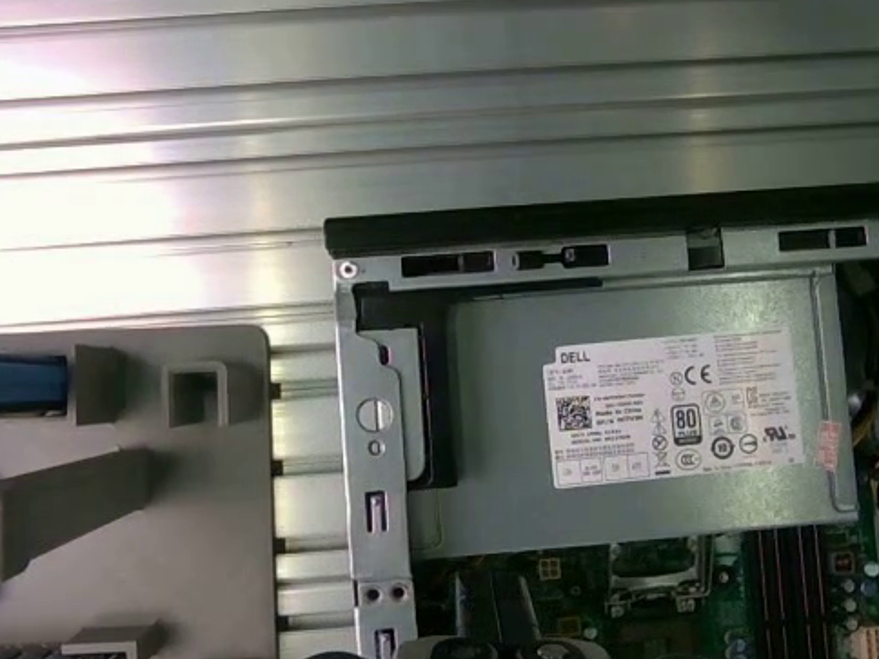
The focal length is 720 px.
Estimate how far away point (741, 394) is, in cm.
21.8
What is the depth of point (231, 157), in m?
0.378
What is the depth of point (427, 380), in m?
0.204
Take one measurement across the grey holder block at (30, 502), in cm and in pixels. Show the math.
Physical span ≈ 2.9 cm
Edge pixels: (24, 474), (42, 554)
Span in pixels = √((42 - 24)² + (554 - 474)²) = 82 px
